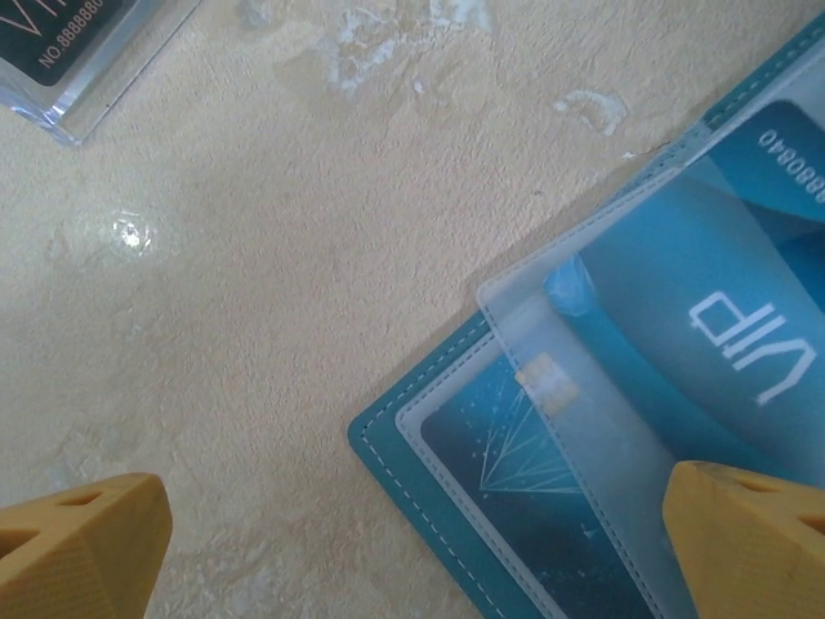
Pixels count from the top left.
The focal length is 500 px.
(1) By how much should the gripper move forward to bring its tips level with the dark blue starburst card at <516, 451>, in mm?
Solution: 13
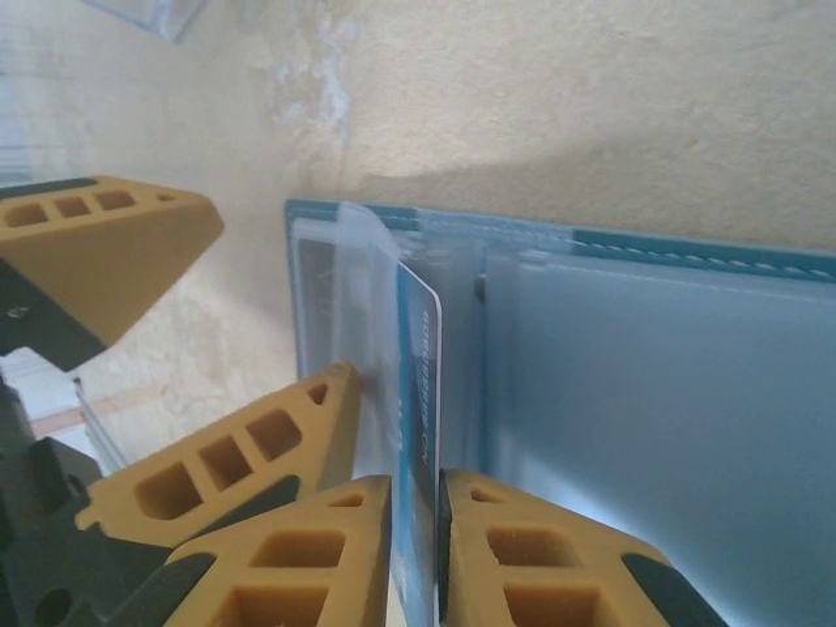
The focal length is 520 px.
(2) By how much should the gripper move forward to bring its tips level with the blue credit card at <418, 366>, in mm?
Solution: 20
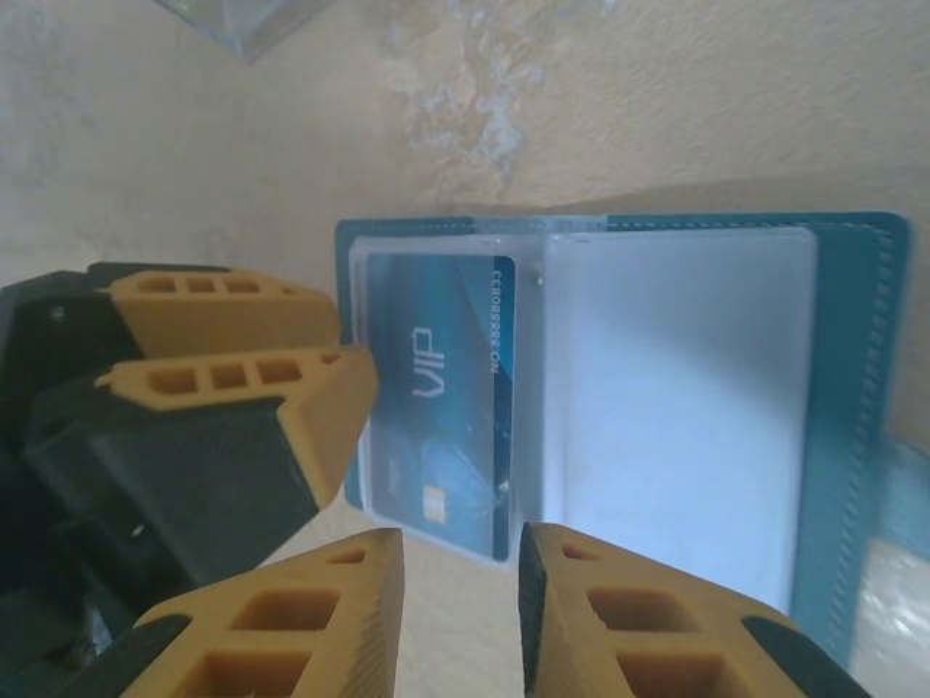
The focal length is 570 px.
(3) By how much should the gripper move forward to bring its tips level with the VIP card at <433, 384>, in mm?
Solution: 76
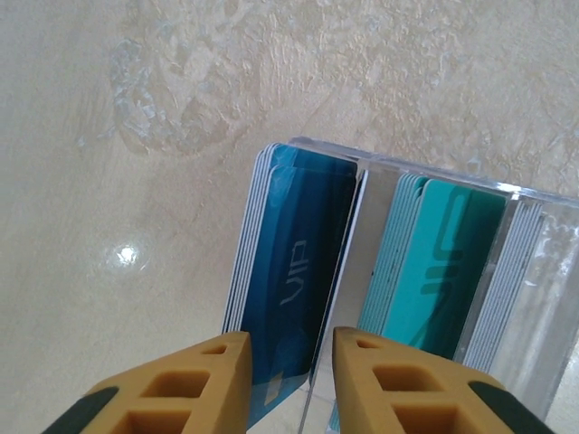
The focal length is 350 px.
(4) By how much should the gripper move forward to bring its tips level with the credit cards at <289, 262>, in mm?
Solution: 16
